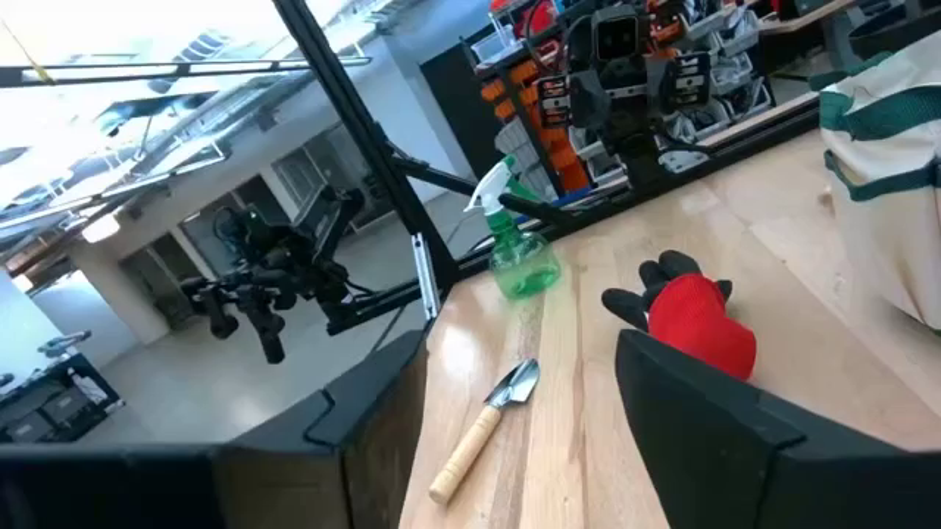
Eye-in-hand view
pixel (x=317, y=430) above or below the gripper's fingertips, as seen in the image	Below.
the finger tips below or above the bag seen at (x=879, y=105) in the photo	Below.
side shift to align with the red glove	13.4 centimetres right.
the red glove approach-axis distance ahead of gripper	18.4 centimetres.
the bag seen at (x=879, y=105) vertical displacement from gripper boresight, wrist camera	4.8 centimetres up.
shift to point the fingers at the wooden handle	2.9 centimetres left and 22.6 centimetres down.
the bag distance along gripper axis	16.2 centimetres.
